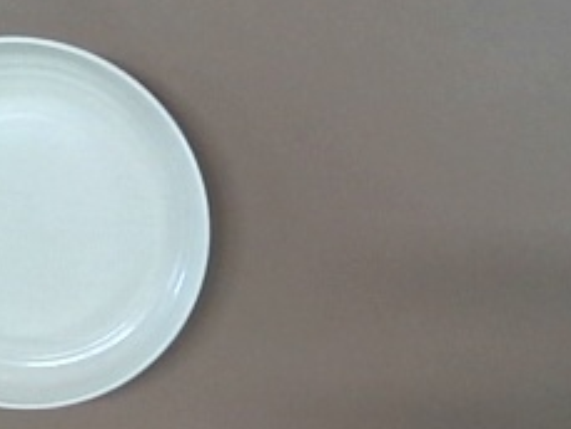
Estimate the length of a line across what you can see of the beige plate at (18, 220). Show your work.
True span ≈ 20.0 cm
Edge pixels: (21, 38), (21, 407)
Span in pixels = 407 − 38 = 369 px
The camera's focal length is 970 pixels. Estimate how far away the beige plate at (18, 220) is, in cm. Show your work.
Distance = focal length × true span / span in pixels = 970 × 20.0 / 369 = 52.6 cm
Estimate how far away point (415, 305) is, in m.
0.542
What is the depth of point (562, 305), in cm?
54.1
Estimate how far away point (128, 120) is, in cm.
50.5
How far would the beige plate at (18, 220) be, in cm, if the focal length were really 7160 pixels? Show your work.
Distance = focal length × true span / span in pixels = 7160 × 20.0 / 369 = 388.1 cm
